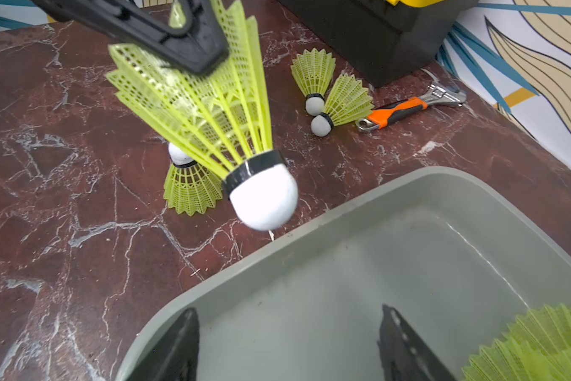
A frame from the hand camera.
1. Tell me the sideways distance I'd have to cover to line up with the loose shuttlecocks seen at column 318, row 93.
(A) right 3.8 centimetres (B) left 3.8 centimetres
(A) right 3.8 centimetres
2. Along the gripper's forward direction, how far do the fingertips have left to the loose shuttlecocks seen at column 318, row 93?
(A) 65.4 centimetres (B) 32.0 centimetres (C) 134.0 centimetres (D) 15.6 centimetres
(B) 32.0 centimetres
